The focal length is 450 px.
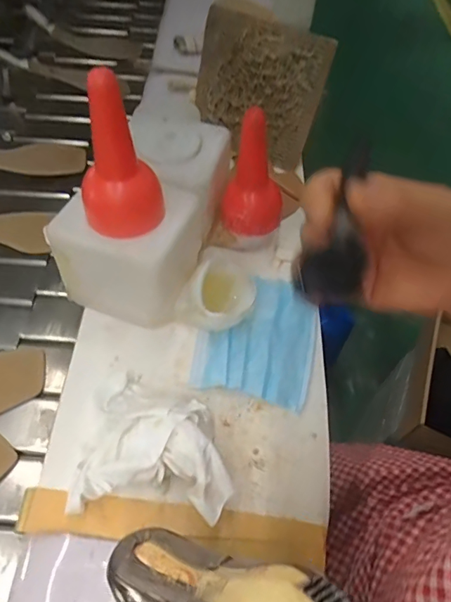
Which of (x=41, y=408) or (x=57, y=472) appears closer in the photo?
(x=57, y=472)

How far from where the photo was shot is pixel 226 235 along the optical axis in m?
0.530

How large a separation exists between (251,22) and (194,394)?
0.447 metres

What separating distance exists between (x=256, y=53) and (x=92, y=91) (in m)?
0.311

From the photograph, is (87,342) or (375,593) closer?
(375,593)

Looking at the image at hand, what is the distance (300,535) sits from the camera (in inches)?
14.90

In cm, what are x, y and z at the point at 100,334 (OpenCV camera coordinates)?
(-13.3, 3.5, 47.9)

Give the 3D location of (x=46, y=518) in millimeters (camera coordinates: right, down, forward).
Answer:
(-147, 179, 370)

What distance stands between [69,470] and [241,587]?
20.7cm

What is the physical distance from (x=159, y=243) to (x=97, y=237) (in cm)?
5.5

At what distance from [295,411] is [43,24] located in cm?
80.7

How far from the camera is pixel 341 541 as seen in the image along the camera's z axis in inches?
19.71

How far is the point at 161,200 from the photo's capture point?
416 millimetres

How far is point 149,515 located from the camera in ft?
1.233

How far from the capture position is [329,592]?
232 mm

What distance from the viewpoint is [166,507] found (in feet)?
1.246

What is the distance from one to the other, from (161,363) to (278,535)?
190 mm

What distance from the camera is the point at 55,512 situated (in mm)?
372

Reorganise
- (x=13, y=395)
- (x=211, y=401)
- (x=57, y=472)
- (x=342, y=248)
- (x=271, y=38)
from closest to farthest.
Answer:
(x=342, y=248) < (x=57, y=472) < (x=211, y=401) < (x=13, y=395) < (x=271, y=38)

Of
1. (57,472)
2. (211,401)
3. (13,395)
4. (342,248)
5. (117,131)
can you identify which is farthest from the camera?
(13,395)

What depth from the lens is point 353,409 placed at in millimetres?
1261

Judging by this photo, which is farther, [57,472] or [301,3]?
[301,3]

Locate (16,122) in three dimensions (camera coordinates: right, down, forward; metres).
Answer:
(-0.359, -0.306, 0.774)
